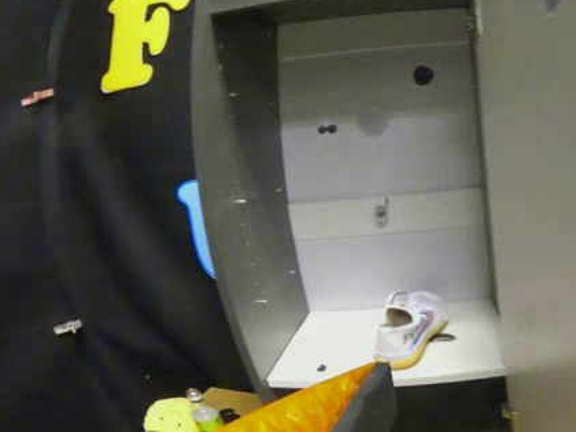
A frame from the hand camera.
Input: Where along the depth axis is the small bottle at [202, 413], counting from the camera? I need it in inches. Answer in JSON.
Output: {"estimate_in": 30.2}
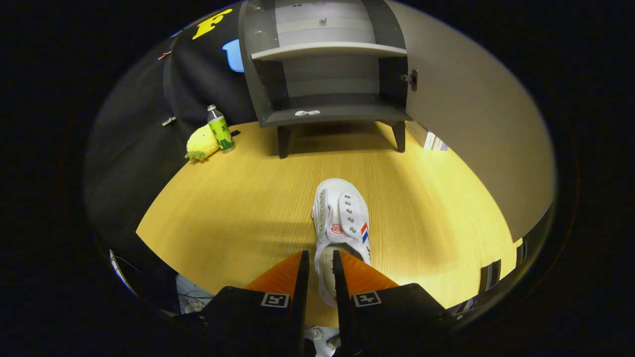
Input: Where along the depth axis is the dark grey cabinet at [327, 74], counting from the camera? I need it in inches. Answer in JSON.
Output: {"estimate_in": 17.2}
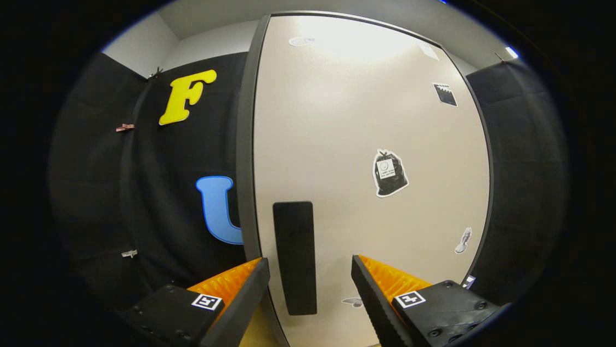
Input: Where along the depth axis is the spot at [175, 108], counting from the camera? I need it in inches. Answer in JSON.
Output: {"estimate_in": 24.1}
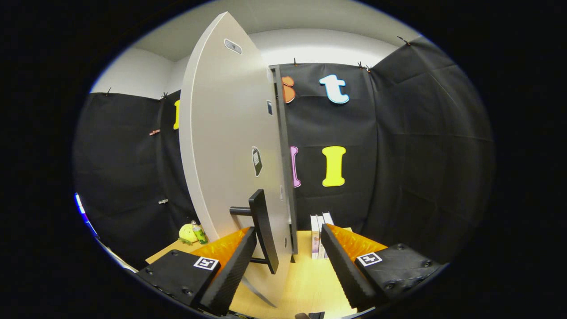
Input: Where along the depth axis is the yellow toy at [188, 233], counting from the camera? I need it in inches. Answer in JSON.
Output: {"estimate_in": 25.2}
